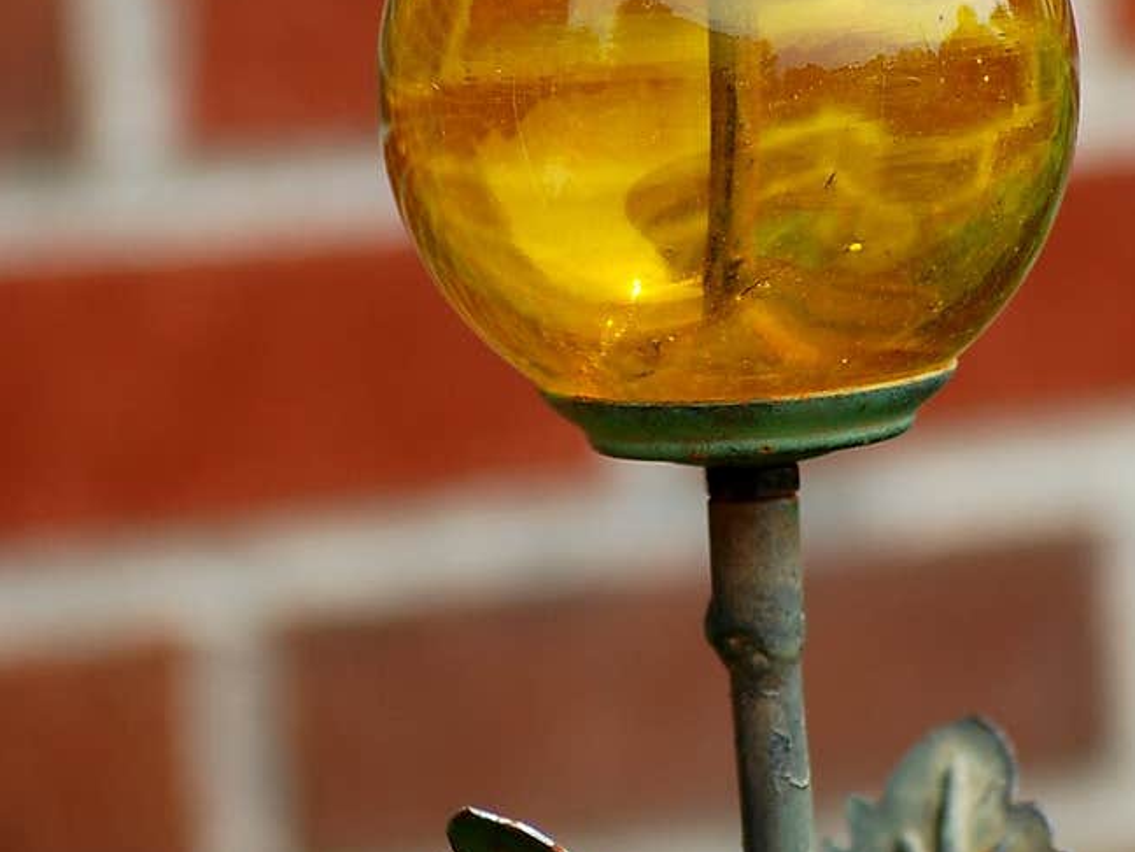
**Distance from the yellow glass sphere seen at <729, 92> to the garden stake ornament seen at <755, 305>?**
3.2 cm

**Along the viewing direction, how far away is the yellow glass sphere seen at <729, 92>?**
58.8 cm

